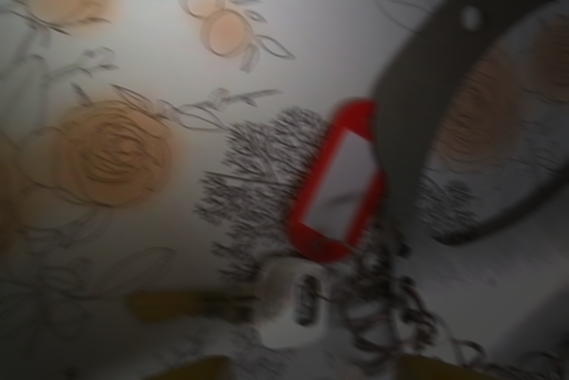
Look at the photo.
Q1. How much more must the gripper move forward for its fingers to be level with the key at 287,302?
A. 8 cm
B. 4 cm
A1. B. 4 cm

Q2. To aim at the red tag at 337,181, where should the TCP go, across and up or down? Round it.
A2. right: 1 cm, then up: 2 cm

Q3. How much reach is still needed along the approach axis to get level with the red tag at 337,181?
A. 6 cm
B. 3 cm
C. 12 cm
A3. A. 6 cm

